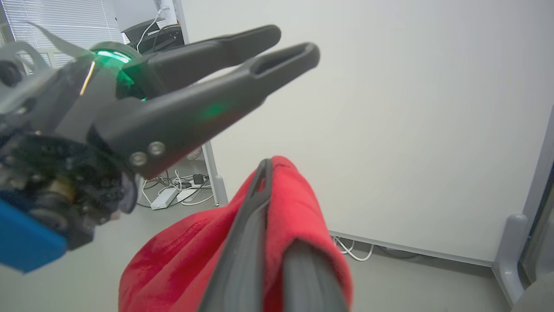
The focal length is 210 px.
distance from camera to point (489,186) (centimeters): 52
point (404,178) depth from viewpoint (centimeters): 60
depth at point (397,169) (centimeters): 60
larger camera distance point (423,29) or point (298,27): point (298,27)
point (149,206)–point (489,186) distance (centimeters): 151
point (298,27) to point (404,178) straight line (centimeters): 52
